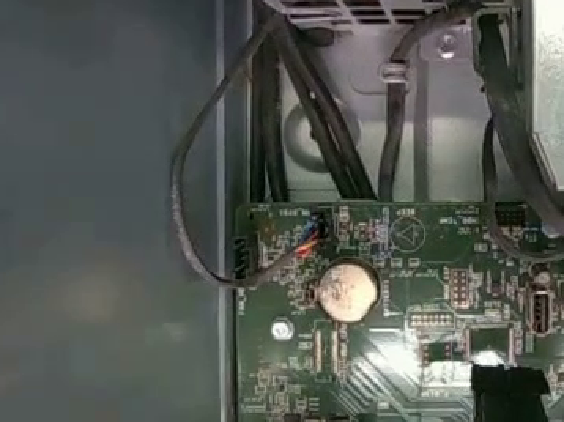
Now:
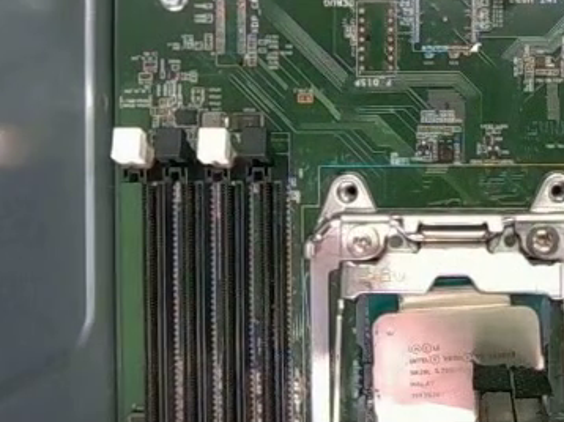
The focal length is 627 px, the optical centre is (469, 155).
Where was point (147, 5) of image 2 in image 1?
[262, 335]
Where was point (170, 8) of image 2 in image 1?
[280, 338]
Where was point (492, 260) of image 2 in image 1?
out of view
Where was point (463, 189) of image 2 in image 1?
out of view
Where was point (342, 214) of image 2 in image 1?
out of view
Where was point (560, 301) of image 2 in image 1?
out of view
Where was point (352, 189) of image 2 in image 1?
out of view
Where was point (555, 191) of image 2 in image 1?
out of view
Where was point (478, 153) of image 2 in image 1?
out of view
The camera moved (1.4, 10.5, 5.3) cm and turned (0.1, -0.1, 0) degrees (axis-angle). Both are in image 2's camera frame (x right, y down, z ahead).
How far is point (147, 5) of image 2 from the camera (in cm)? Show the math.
In image 1: (262, 335)
Lens distortion: small
Corrected for the turn = (262, 335) rotated by (-0.1, 0.1, 0) degrees = (263, 336)
Shift in y = 336 − 5 = 331 px
Pixels from centre = 336 − 155 = 181 px
Depth = (focal length × move down − pixels from centre × move ahead) ÷ shift = (627 × 10.5 − 181 × 5.3) ÷ 331 = (6583.5 − 959.3) ÷ 331 = 5624.2 ÷ 331 = 17.0 cm
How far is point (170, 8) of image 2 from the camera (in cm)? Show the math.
In image 1: (280, 338)
Lens distortion: small
Corrected for the turn = (280, 338) rotated by (-0.1, 0.1, 0) degrees = (281, 339)
Shift in y = 339 − 8 = 331 px
Pixels from centre = 339 − 155 = 184 px
Depth = (focal length × move down − pixels from centre × move ahead) ÷ shift = (627 × 10.5 − 184 × 5.3) ÷ 331 = (6583.5 − 975.2) ÷ 331 = 5608.3 ÷ 331 = 16.9 cm
